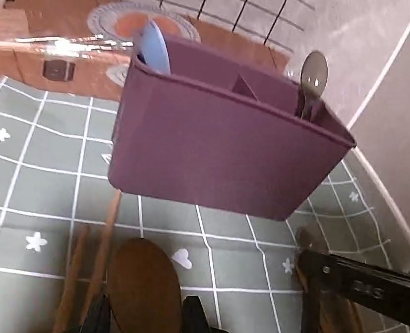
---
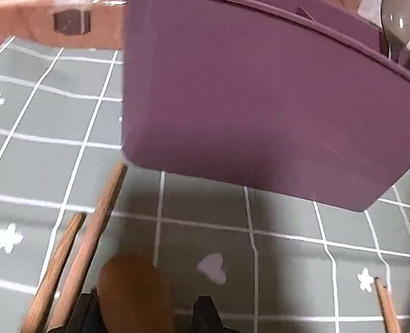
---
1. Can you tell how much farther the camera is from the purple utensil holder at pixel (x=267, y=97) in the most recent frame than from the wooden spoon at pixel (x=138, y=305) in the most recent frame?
3.0 centimeters.
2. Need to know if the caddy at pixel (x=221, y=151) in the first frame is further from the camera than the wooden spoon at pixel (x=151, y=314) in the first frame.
Yep.
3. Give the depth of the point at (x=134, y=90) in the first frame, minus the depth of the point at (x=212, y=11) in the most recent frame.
7.7 centimeters.
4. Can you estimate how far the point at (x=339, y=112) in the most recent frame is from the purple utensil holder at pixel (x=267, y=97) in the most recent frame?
3.7 centimeters.
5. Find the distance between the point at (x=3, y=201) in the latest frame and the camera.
13.1 centimeters.
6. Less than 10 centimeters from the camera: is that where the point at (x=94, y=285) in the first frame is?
Nope.
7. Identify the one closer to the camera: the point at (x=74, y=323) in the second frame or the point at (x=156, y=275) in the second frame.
The point at (x=74, y=323) in the second frame.
